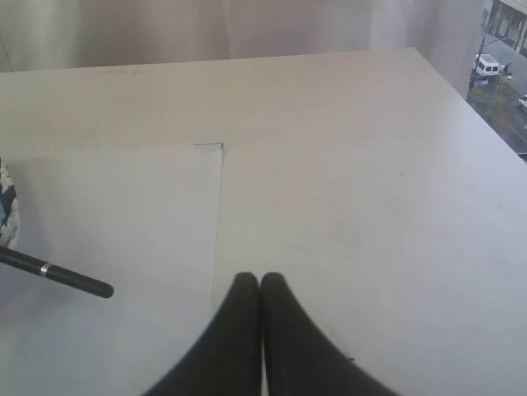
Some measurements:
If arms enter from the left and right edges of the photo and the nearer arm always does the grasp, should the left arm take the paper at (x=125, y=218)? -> yes
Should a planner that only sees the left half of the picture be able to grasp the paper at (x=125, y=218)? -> yes
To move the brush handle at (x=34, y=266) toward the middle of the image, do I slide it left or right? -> right
